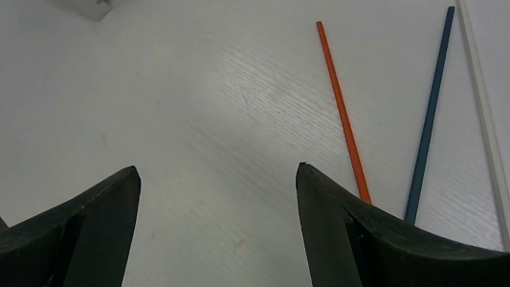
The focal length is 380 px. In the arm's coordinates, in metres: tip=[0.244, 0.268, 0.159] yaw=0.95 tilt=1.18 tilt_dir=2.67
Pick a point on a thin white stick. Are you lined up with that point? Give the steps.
Thin white stick: pixel (508, 230)
Spot straight below the gripper: (287, 200)
Offset right in the picture: about 0.130 m
Offset up in the picture: about -0.024 m
Picture right, in the arm's axes = (cos(yaw), sin(yaw)) = (cos(0.95), sin(0.95)) = (0.582, 0.813)
Picture up, in the arm's axes = (-sin(yaw), cos(yaw)) = (-0.813, 0.582)
Move = offset right * picture right + offset up * picture up = 0.130 * (0.582, 0.813) + (-0.024) * (-0.813, 0.582) = (0.095, 0.092) m
Target = tip + move = (0.244, 0.268) + (0.095, 0.092) = (0.339, 0.360) m
Distance to move = sqrt(0.095^2 + 0.092^2) = 0.132 m
Lined up (within 0.02 m)? 0.132 >= 0.02, so no
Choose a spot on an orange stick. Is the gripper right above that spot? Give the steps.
Orange stick: pixel (359, 174)
Spot straight below the gripper: (287, 200)
Offset right in the picture: about 0.050 m
Offset up in the picture: about 0.014 m
Picture right, in the arm's axes = (cos(yaw), sin(yaw)) = (cos(0.95), sin(0.95)) = (0.582, 0.813)
Picture up, in the arm's axes = (-sin(yaw), cos(yaw)) = (-0.813, 0.582)
Move = offset right * picture right + offset up * picture up = 0.050 * (0.582, 0.813) + 0.014 * (-0.813, 0.582) = (0.018, 0.049) m
Target = tip + move = (0.244, 0.268) + (0.018, 0.049) = (0.262, 0.317) m
Distance to move = sqrt(0.018^2 + 0.049^2) = 0.052 m
Lined up (within 0.02 m)? 0.052 >= 0.02, so no
